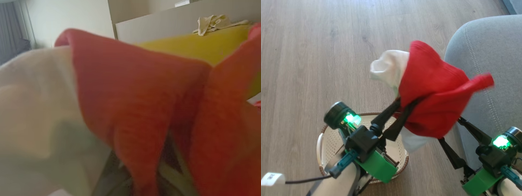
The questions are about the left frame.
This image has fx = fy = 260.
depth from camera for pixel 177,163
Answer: 0.088 m
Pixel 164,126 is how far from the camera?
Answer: 0.092 m
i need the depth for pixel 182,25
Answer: 1.859 m
